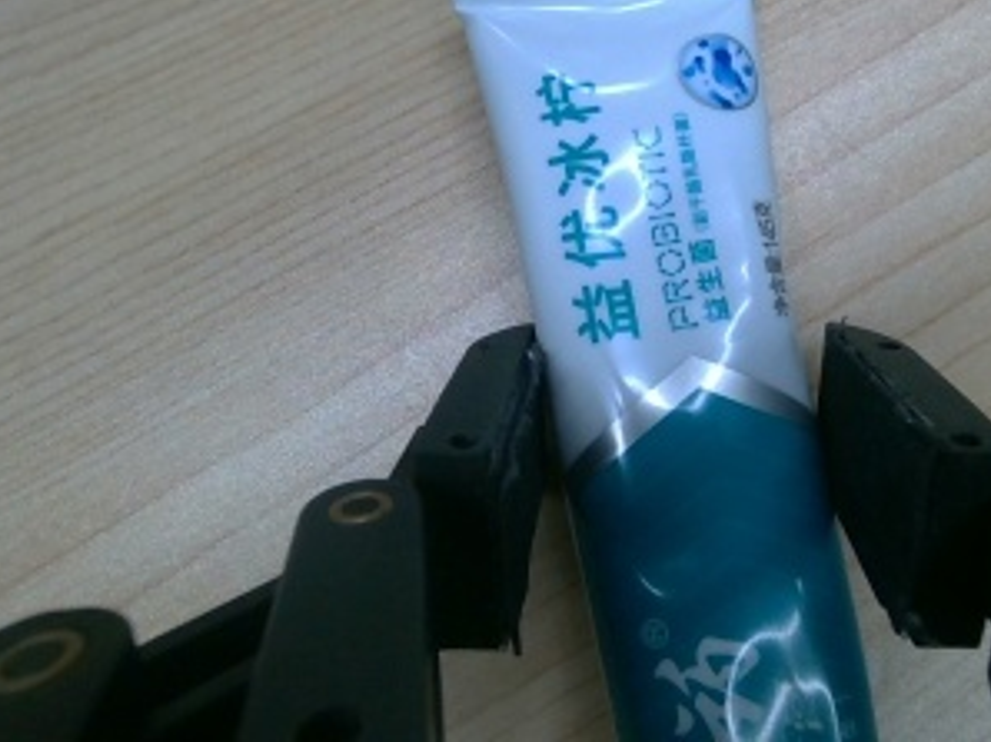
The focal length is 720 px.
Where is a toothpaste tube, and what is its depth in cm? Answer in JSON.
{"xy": [610, 38], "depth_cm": 10.2}
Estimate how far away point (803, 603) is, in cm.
7.7
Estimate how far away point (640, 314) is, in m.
0.09
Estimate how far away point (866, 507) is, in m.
0.08
